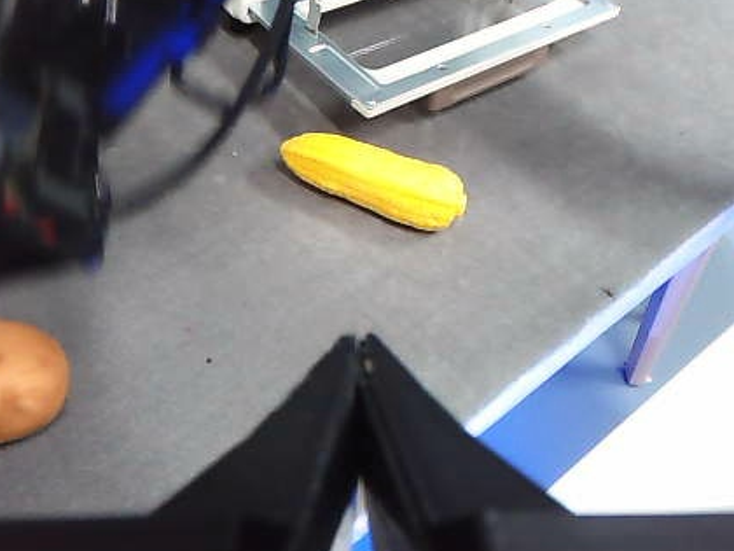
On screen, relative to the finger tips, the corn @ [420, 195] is higher.
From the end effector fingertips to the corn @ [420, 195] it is 40 centimeters.
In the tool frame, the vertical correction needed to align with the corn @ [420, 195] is 11 centimeters down.
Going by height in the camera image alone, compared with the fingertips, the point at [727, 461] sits lower.
